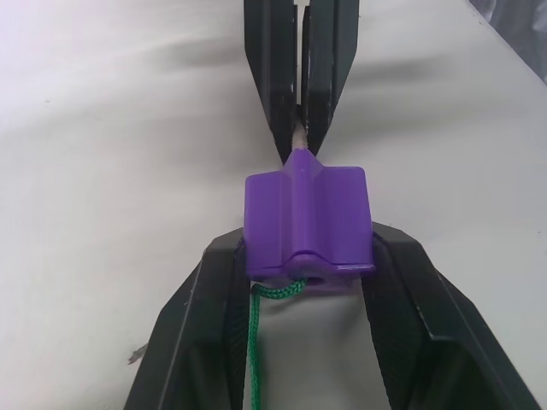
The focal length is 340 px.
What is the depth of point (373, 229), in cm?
8.4
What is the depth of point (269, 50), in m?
0.094
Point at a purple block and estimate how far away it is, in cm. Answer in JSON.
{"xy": [306, 224], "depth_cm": 7.6}
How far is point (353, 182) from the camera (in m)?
0.088
